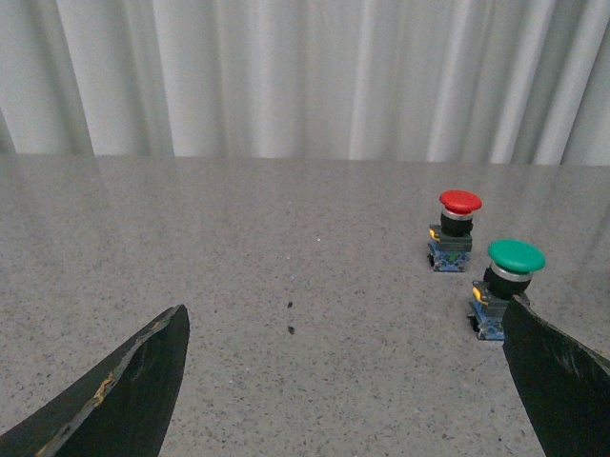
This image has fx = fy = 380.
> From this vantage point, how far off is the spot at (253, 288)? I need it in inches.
14.1 inches
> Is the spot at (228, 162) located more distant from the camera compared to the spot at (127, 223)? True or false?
True
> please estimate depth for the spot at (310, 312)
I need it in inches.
12.9 inches
